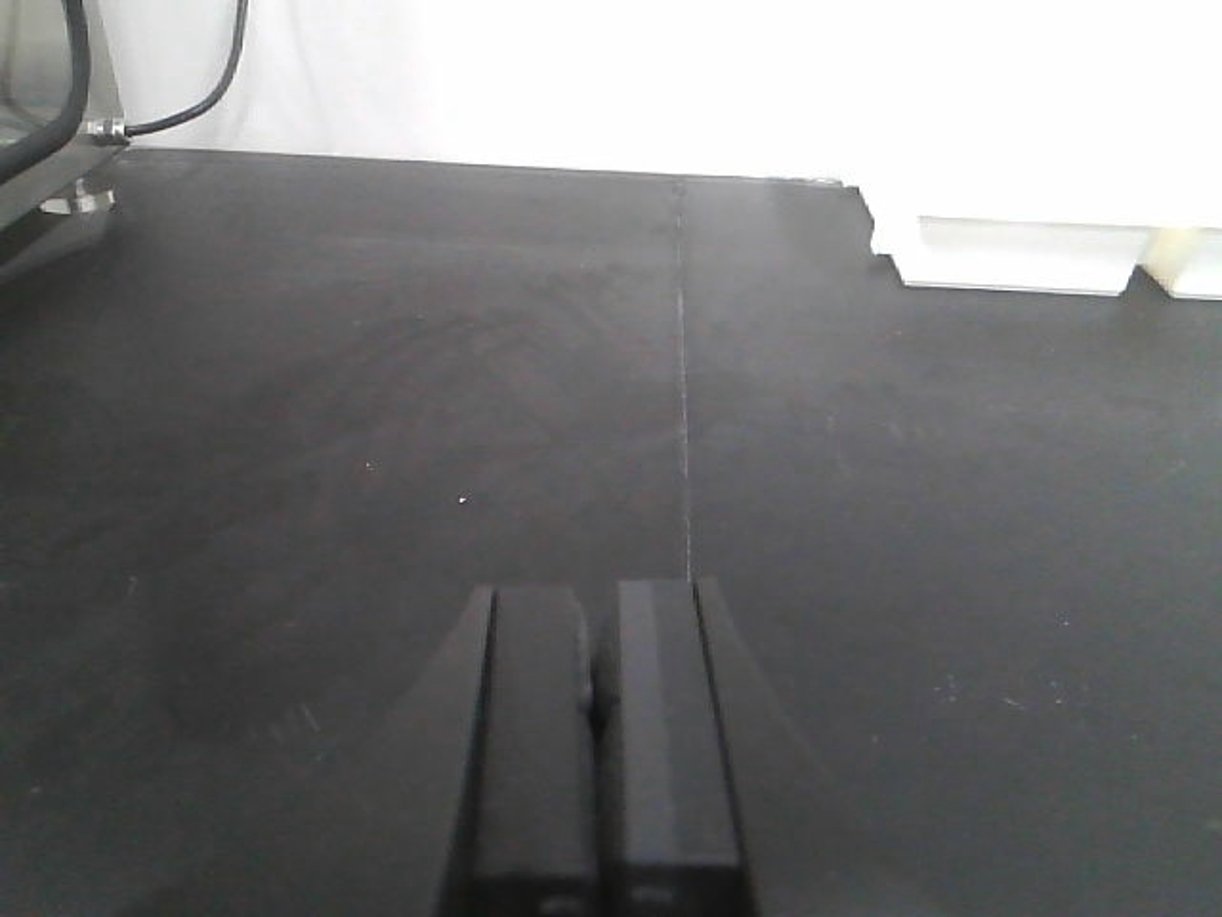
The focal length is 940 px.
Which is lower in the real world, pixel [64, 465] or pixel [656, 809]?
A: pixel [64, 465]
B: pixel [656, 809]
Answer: A
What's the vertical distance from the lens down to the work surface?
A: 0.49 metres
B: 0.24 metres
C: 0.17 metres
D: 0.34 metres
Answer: B
